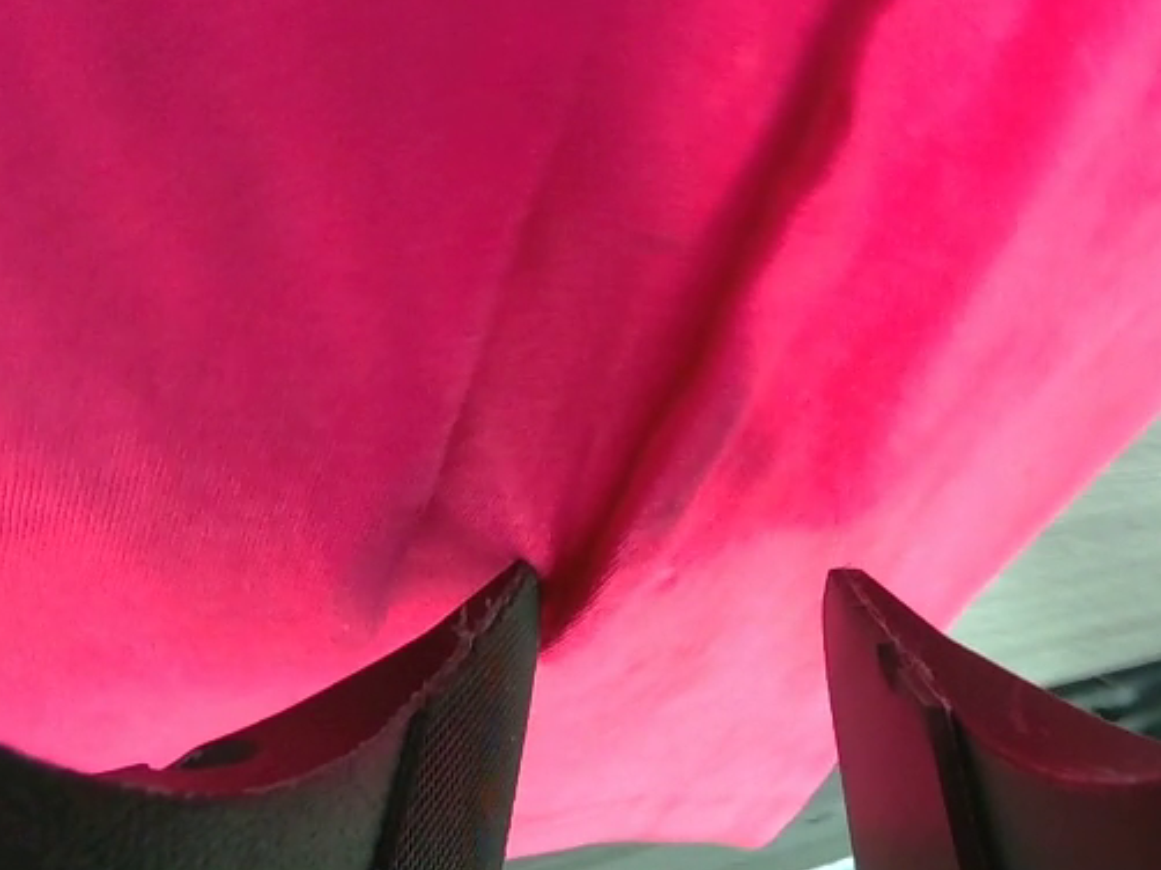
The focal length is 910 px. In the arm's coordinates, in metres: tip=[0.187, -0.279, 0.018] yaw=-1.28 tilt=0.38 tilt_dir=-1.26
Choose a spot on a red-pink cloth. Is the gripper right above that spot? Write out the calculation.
Red-pink cloth: pixel (690, 255)
Spot straight below the gripper: (677, 559)
Gap right in the picture ≈ 0.006 m
Gap up in the picture ≈ 0.057 m
Picture right, in the arm's axes = (cos(yaw), sin(yaw)) = (cos(-1.28), sin(-1.28)) = (0.287, -0.958)
Picture up, in the arm's axes = (-sin(yaw), cos(yaw)) = (0.958, 0.287)
Move = gap right * picture right + gap up * picture up = 0.006 * (0.287, -0.958) + 0.057 * (0.958, 0.287) = (0.056, 0.011) m
Target = tip + move = (0.187, -0.279) + (0.056, 0.011) = (0.243, -0.268) m
Length of the move = sqrt(0.056^2 + 0.011^2) = 0.057 m
Lined up (within 0.02 m)? 0.057 >= 0.02, so no
